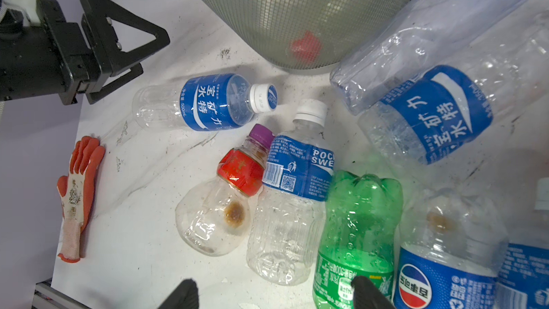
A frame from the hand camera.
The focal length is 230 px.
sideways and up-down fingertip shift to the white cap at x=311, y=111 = 0.04 m to the right and 0.02 m up
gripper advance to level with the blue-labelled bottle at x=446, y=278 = 0.04 m
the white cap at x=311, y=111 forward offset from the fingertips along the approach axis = 0.16 m
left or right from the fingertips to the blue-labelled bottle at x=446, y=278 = right
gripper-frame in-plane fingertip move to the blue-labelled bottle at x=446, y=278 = 0.11 m to the right and 0.05 m down
